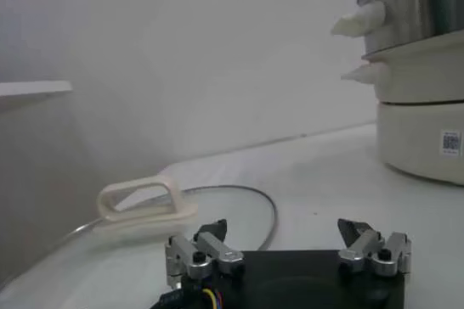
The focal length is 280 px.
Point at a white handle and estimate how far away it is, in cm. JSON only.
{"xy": [172, 210], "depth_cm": 29.1}
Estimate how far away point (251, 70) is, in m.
0.66
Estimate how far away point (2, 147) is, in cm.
70.9
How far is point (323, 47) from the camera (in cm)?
64.9
